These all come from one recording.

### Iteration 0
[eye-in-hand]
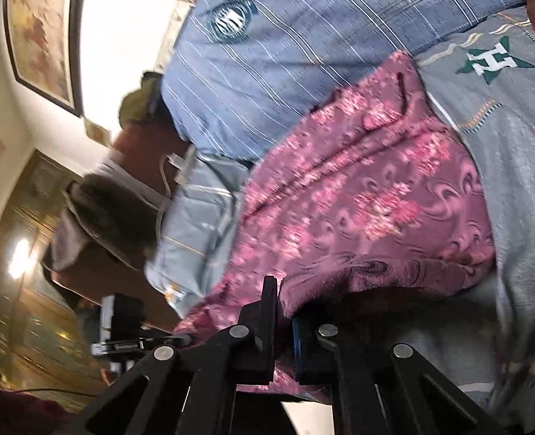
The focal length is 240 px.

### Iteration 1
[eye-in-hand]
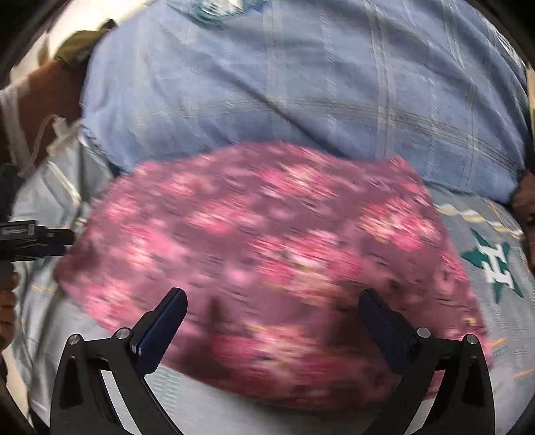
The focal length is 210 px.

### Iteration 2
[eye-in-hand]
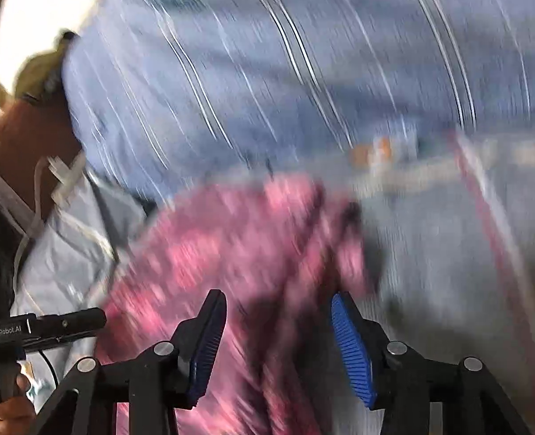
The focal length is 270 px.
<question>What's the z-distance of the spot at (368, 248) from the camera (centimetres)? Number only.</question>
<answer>17.4</answer>
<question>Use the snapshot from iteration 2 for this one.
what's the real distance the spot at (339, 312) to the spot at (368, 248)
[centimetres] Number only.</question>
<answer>8.3</answer>
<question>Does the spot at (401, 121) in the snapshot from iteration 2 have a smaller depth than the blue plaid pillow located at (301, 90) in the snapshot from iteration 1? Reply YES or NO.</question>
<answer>NO.</answer>
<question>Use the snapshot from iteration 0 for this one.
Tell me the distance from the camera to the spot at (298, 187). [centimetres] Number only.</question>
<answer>37.5</answer>
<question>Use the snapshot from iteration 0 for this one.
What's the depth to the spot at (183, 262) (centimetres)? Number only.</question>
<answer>63.2</answer>
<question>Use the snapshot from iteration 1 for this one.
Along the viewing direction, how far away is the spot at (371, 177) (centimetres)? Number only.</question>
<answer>21.9</answer>
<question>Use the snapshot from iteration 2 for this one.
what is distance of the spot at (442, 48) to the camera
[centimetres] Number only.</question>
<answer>18.3</answer>
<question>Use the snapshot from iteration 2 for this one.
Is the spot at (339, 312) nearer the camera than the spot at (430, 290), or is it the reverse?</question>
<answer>spot at (339, 312)</answer>
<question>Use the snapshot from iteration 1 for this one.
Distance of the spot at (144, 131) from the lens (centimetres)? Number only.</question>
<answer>31.8</answer>
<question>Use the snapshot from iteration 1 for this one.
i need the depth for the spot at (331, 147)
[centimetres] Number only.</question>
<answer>25.3</answer>
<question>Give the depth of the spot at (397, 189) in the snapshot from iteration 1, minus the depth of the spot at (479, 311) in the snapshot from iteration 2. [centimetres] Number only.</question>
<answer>9.7</answer>
